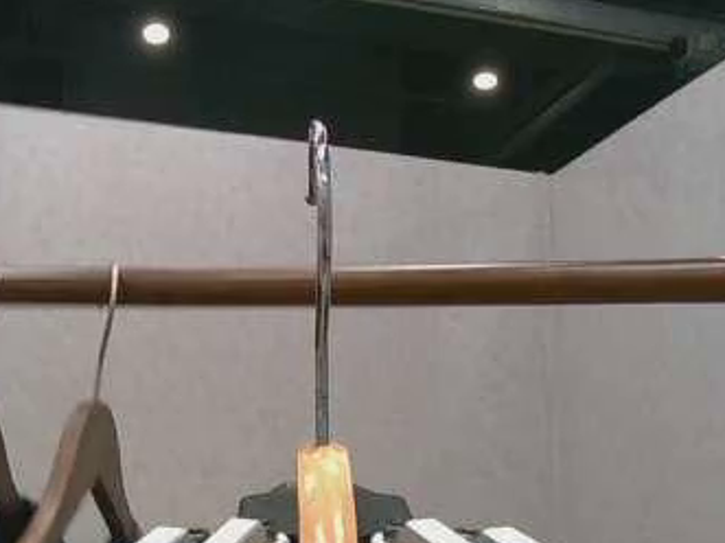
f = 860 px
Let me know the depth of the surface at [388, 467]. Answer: 2.18 m
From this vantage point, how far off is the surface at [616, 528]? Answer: 1.89 m
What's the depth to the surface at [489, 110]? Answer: 6.18 m
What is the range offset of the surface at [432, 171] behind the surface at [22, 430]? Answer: 0.42 m
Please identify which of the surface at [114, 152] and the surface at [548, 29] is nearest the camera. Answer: the surface at [114, 152]
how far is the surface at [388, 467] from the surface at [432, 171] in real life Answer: 0.78 m
